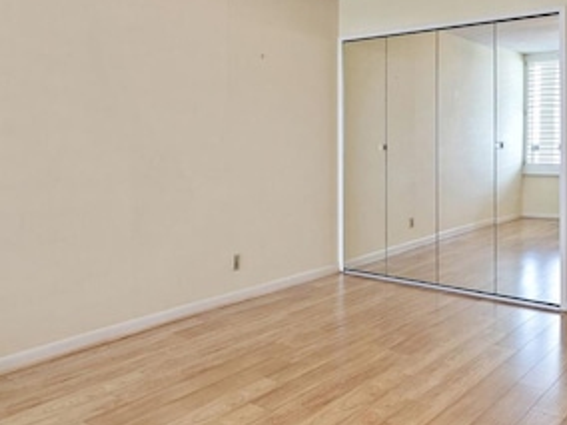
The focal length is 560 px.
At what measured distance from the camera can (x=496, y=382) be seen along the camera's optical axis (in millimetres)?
2924

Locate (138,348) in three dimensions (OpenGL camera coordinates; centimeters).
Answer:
(-86, -79, -337)

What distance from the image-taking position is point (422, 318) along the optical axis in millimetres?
3921

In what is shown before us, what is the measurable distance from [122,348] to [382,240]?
8.81 feet

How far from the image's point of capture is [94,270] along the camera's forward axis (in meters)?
3.37

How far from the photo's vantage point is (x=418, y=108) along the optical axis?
16.1 ft

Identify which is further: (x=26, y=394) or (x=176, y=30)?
(x=176, y=30)

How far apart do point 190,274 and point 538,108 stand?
2884 mm

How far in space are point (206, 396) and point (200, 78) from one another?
211 cm

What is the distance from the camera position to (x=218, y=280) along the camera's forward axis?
4143 mm

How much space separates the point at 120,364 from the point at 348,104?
3074mm

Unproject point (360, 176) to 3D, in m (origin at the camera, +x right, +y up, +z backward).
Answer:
(0.71, 0.35, -5.20)

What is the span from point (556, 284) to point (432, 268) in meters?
1.01

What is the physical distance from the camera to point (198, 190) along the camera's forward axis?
392cm

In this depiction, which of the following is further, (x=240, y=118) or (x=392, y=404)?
(x=240, y=118)

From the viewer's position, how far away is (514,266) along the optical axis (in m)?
4.64

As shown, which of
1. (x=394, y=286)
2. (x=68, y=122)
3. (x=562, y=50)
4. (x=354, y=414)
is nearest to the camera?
(x=354, y=414)

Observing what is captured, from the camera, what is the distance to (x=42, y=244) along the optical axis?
311 cm

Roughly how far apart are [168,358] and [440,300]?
2158mm

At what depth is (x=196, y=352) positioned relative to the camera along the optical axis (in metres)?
3.32

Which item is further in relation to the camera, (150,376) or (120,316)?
(120,316)

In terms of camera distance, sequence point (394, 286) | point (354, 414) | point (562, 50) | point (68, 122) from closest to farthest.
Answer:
point (354, 414) → point (68, 122) → point (562, 50) → point (394, 286)

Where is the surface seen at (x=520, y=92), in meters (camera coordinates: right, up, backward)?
(1.83, 0.94, -4.31)
